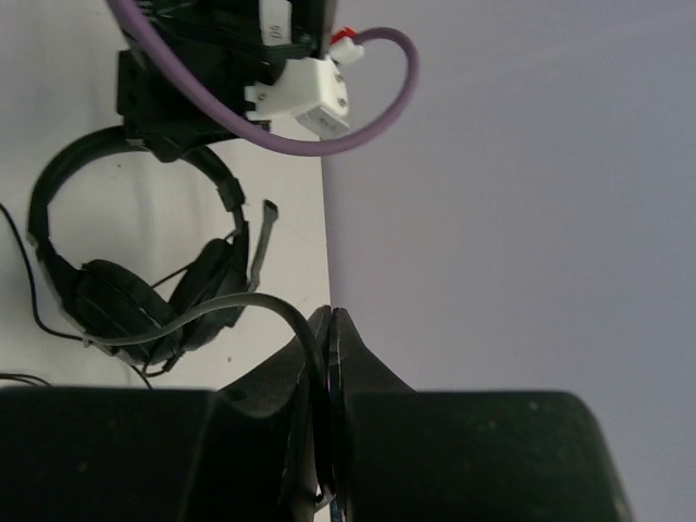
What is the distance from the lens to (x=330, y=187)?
0.73 metres

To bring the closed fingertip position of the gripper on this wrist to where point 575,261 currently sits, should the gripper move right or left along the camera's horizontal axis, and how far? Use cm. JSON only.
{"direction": "right", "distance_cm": 28.5}

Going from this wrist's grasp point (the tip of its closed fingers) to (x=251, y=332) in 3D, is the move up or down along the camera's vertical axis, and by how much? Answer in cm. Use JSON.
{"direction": "down", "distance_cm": 6.9}

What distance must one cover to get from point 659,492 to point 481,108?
511 millimetres

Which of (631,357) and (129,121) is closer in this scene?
(129,121)

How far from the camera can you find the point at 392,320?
0.67m

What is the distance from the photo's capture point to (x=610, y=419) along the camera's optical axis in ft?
1.65

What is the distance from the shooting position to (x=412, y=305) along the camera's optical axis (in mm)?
648

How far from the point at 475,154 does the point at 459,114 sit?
0.210 ft

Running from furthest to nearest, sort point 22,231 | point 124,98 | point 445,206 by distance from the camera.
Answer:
1. point 445,206
2. point 22,231
3. point 124,98

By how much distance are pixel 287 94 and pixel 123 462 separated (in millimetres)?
256

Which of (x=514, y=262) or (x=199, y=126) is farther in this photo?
(x=514, y=262)

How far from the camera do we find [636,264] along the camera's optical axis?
48.3cm

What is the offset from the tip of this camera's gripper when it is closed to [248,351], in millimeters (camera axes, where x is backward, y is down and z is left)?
(-410, 94, 125)

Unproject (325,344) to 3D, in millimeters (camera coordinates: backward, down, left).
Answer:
(-107, 19, 6)

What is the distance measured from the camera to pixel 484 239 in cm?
58.3

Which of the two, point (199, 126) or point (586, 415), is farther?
point (199, 126)

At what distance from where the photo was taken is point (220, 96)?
0.837 feet

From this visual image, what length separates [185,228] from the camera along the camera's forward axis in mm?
492

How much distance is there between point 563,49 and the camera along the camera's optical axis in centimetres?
51.7

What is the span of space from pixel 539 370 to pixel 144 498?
0.59 m

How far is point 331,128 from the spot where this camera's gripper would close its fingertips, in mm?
178

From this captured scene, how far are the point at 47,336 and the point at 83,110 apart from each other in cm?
21.5

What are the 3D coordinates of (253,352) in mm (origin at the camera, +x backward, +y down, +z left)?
(-566, 114, 126)

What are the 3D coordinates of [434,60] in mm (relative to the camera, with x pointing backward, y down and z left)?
(-616, -301, -125)

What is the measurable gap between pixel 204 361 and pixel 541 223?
45.0 cm

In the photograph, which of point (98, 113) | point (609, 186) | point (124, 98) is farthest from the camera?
point (609, 186)
